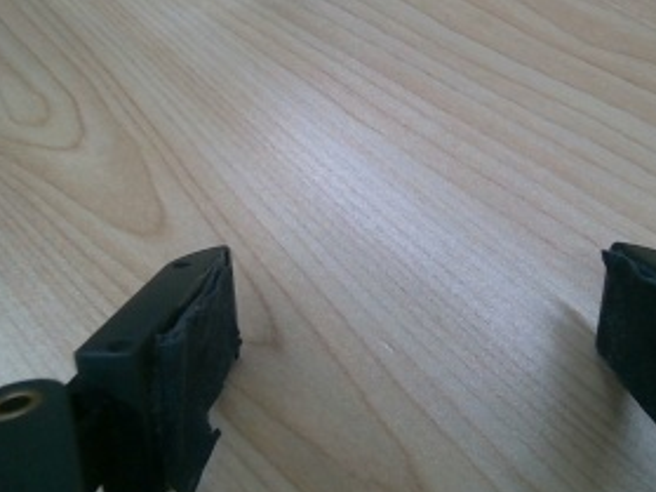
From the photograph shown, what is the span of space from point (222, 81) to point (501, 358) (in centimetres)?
10.4

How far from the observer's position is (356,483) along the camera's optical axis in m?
0.09

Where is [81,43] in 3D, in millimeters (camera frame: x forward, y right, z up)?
(156, -72, 60)

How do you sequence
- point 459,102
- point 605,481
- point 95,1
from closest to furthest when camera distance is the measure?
point 605,481
point 459,102
point 95,1

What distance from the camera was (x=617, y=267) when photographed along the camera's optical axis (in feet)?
0.26

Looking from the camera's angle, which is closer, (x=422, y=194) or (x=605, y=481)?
(x=605, y=481)

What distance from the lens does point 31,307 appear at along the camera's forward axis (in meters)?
0.12

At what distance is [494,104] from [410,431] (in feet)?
0.29

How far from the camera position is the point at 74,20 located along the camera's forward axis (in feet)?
0.53

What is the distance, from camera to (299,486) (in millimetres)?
93

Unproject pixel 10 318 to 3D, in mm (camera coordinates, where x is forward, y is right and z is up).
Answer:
(115, -67, -15)

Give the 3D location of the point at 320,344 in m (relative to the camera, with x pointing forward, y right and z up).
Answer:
(0.106, -0.001, -0.020)

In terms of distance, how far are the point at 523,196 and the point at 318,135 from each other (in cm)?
5.4

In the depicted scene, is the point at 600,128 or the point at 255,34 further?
the point at 255,34

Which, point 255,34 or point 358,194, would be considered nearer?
point 358,194

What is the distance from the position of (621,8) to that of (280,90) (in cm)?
10.9

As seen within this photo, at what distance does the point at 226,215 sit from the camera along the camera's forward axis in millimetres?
123

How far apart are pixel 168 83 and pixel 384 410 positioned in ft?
0.35

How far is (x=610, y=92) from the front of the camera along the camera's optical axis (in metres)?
0.13

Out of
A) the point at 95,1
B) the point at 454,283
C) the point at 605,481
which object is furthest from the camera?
the point at 95,1

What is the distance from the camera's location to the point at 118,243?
4.78 inches

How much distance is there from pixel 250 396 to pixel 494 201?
0.07 meters

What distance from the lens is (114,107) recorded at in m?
0.14
